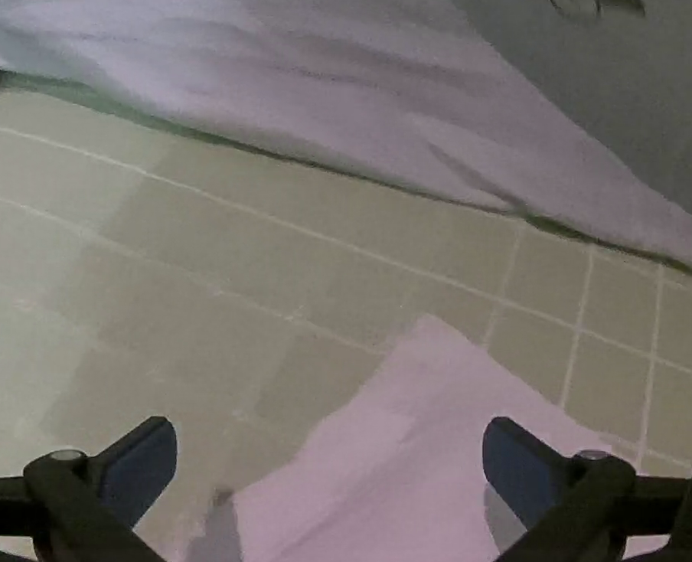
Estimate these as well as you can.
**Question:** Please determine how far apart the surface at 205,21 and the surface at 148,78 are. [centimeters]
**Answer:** Around 4.6 cm, point to point.

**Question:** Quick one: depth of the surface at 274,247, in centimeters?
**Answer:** The depth is 25.9 cm.

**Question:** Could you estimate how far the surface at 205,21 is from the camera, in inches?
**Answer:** It's 10.7 in away.

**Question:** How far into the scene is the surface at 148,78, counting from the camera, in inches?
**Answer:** It's roughly 11.5 in from the lens.

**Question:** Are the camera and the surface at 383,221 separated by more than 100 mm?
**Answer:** yes

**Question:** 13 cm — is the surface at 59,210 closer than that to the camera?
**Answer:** no

